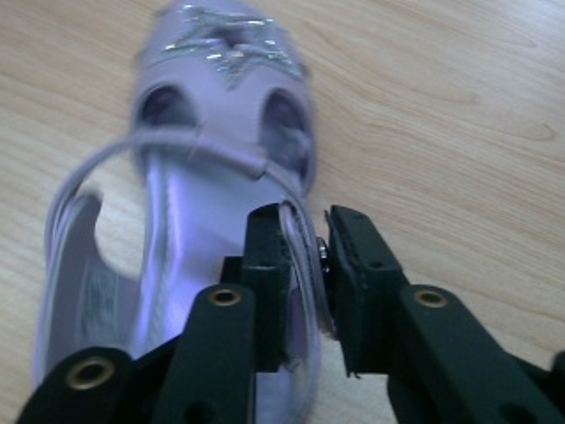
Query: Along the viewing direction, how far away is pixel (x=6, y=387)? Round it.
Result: ~0.12 metres
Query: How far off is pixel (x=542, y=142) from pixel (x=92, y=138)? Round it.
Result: ~0.21 metres
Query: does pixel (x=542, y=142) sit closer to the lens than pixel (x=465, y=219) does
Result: no
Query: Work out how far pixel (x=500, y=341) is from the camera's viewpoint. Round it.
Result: ~0.15 metres
